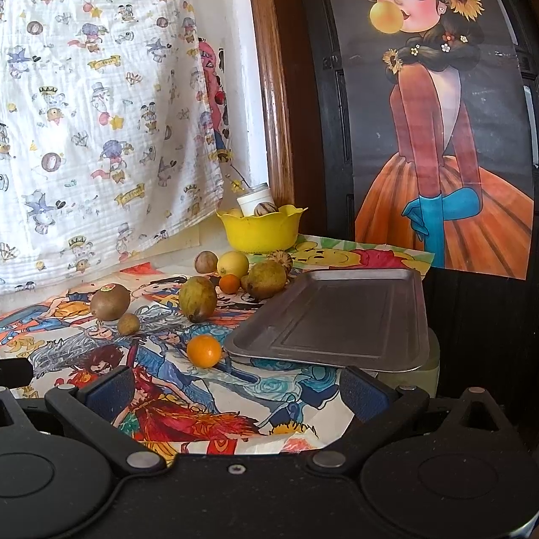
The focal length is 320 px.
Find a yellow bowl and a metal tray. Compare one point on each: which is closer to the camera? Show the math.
Yellow bowl: at (272, 232), depth ≈ 68.4 cm
Metal tray: at (340, 318), depth ≈ 37.4 cm
Depths: 37.4 < 68.4
Closer: metal tray
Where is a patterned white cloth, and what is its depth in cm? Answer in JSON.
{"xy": [55, 144], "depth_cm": 42.8}
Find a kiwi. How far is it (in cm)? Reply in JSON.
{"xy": [109, 303], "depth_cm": 41.0}
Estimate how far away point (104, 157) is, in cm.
50.1
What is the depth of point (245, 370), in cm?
29.0
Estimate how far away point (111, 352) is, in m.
0.32
